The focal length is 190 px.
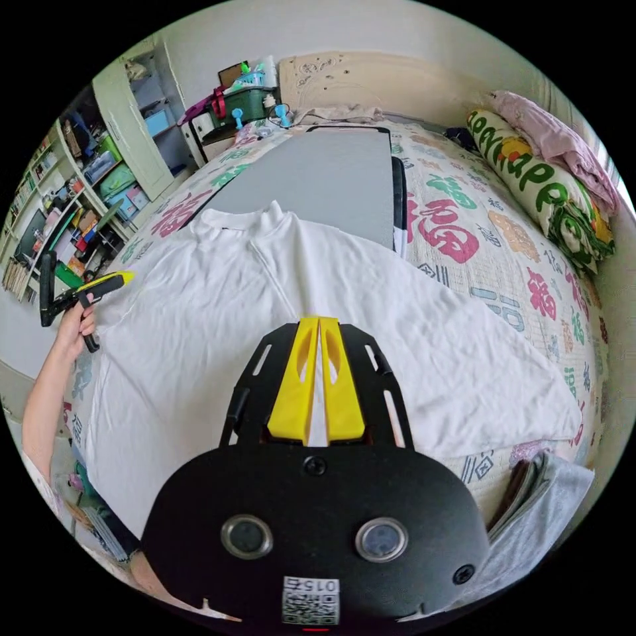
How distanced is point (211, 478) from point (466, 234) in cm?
63.4

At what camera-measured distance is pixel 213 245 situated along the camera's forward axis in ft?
1.293

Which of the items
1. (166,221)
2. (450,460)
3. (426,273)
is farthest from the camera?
(166,221)

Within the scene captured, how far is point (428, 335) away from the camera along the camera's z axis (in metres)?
0.295

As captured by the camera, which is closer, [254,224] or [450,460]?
[450,460]

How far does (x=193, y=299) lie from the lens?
34.4cm

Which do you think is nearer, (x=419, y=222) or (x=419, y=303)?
(x=419, y=303)

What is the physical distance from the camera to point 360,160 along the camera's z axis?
55.5 centimetres

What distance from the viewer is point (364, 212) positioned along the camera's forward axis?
408mm

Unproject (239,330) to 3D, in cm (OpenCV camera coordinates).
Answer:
(-13.7, 1.1, 30.4)

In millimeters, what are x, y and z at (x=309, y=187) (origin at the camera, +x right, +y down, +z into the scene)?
(-29, -413, 481)

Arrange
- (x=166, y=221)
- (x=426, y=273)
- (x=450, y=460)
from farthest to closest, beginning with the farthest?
(x=166, y=221), (x=426, y=273), (x=450, y=460)

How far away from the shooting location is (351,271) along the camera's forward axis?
0.321 m

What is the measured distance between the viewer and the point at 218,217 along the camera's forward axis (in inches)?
16.40

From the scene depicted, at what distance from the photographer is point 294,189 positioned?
1.588ft

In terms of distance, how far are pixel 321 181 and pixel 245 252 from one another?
36.3 cm

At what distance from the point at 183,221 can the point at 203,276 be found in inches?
16.86

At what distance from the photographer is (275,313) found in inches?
12.14

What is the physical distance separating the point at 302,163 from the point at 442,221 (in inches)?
22.03

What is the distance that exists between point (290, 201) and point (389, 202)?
27.2 cm

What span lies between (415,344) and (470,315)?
0.148 m

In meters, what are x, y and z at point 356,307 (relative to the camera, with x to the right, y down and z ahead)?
(0.060, -0.026, 0.293)

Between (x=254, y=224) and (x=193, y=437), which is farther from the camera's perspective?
(x=254, y=224)
